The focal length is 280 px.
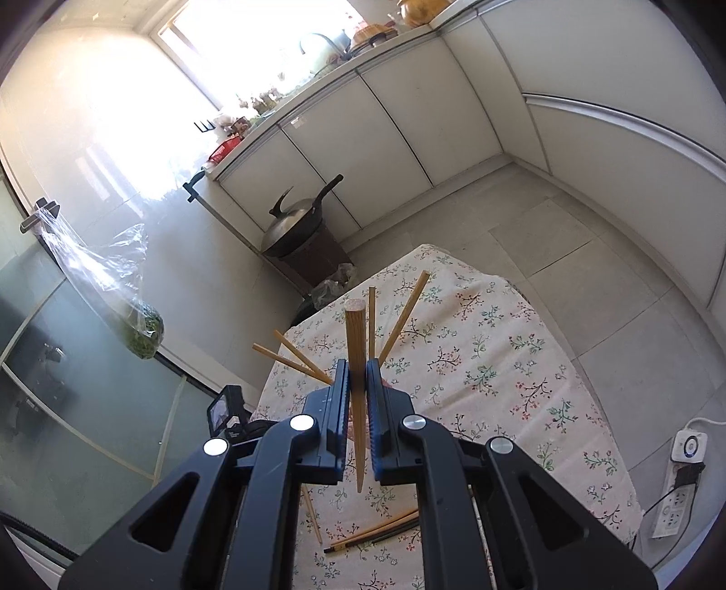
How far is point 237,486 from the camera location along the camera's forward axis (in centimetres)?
6.1

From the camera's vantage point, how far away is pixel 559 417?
9.62 inches

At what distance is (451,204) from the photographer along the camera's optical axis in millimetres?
1183

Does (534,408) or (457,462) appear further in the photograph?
(534,408)

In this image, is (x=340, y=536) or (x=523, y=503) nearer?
(x=523, y=503)

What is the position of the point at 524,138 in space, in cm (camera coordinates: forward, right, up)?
(78.5, 62.8, 60.9)

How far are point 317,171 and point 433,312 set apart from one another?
930 mm

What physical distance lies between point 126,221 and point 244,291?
0.528m

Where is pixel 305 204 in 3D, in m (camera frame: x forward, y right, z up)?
(1.047, -0.209, 0.378)

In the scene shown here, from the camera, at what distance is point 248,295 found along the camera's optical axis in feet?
3.368

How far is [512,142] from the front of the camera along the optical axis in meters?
0.903

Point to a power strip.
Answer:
[681, 490]

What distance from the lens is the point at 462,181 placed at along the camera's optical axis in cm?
117.9

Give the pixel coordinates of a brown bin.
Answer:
(302, 227)

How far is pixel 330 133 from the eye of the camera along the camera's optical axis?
1.021 metres

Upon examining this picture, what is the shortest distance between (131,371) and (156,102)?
4.333ft

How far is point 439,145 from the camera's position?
3.475 ft

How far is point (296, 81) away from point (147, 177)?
109.1 centimetres

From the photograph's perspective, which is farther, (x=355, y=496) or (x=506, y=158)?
(x=506, y=158)
